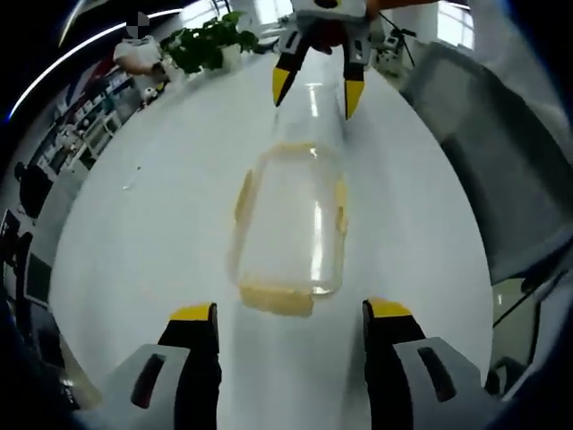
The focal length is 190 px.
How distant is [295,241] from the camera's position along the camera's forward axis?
185 millimetres

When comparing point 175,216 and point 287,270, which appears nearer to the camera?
point 287,270

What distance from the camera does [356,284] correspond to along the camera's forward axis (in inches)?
6.15

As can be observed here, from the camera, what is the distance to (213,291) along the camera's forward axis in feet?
0.557

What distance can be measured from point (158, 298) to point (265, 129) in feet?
0.961

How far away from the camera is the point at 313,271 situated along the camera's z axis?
168 mm

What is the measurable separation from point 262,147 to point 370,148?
15.4 centimetres

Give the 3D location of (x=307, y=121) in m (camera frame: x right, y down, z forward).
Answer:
(0.026, -0.155, 0.286)

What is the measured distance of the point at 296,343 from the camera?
13.8 centimetres

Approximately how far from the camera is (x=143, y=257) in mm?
201

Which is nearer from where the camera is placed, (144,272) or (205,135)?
(144,272)

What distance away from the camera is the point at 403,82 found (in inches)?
12.27

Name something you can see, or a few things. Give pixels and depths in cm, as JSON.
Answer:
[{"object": "white table", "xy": [160, 207], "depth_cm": 24.1}]

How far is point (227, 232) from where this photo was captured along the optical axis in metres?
0.202

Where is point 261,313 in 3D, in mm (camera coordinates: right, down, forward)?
(-27, 89, 155)

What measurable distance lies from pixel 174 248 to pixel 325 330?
19.4 centimetres

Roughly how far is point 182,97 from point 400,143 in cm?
71.6

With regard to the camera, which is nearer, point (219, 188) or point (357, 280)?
point (357, 280)
